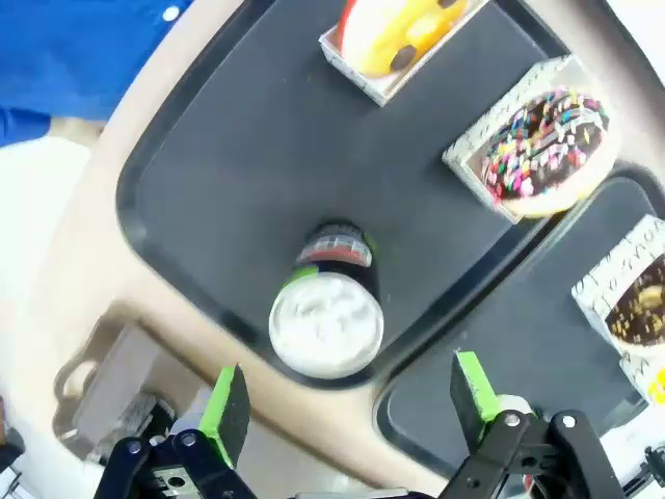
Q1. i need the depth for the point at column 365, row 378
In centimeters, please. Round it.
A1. Around 31 cm.

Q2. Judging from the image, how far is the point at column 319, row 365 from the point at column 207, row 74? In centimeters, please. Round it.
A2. Around 21 cm.

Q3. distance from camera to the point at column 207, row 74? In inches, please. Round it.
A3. Around 10 in.

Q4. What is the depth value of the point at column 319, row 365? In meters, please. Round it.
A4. Around 0.17 m.

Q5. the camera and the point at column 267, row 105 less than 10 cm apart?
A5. No.

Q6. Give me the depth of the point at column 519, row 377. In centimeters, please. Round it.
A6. Around 30 cm.

